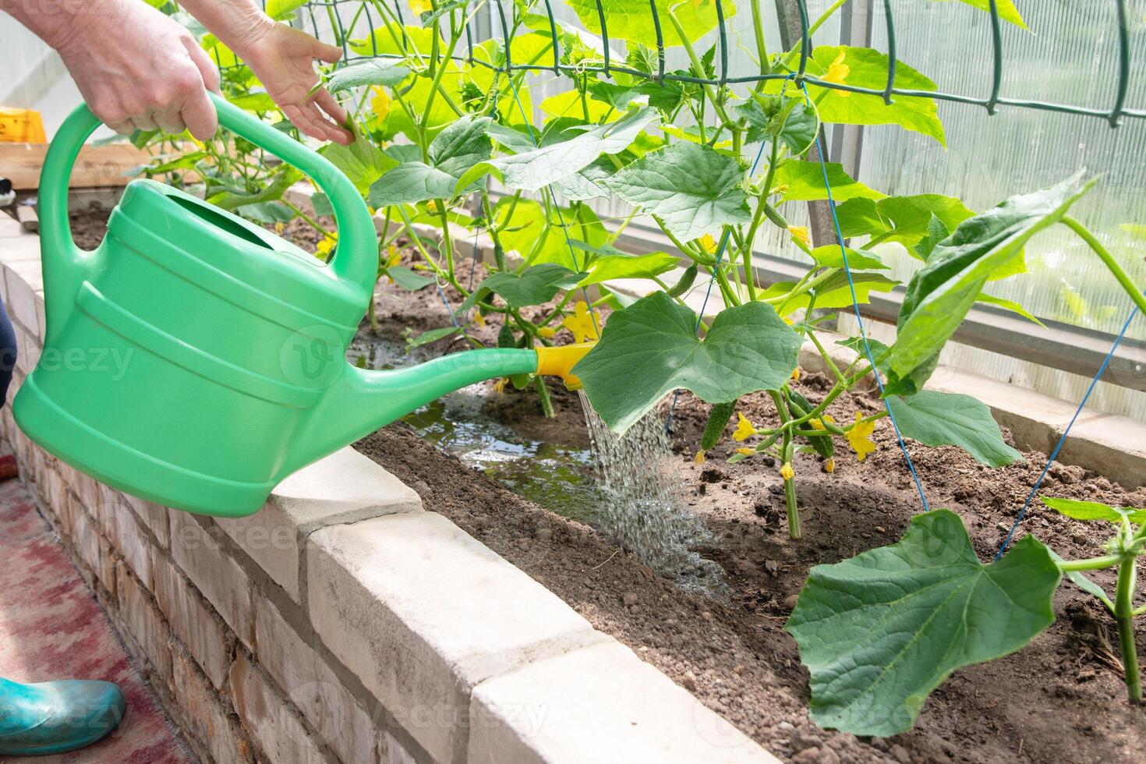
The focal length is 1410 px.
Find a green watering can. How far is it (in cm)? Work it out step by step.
Location: (214, 339)
Edge pixels: (49, 321), (572, 380)
Size in pixels = √((572 - 49)² + (380 - 321)²) = 526 px
Real size ≈ 49.6 cm
Depth = focal length · real size / size in pixels = 1410 · 49.6 / 526 = 133.0 cm
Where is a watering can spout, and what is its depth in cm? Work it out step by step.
Location: (415, 390)
Edge pixels: (295, 441), (589, 343)
Size in pixels = √((589 - 295)² + (441 - 343)²) = 310 px
Real size ≈ 32.1 cm
Depth = focal length · real size / size in pixels = 1410 · 32.1 / 310 = 146.0 cm
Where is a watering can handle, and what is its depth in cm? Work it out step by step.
Location: (259, 134)
Edge pixels: (44, 161), (369, 212)
Size in pixels = √((369 - 44)² + (212 - 161)²) = 329 px
Real size ≈ 31.5 cm
Depth = focal length · real size / size in pixels = 1410 · 31.5 / 329 = 135.0 cm
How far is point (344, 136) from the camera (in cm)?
179.4
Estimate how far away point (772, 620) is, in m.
1.373
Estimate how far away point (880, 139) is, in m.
2.043
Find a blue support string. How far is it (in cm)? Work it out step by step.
Location: (855, 307)
Edge pixels: (800, 80), (924, 510)
Size in pixels = √((924 - 800)² + (510 - 80)²) = 448 px
Real size ≈ 44.3 cm
Depth = focal length · real size / size in pixels = 1410 · 44.3 / 448 = 139.4 cm
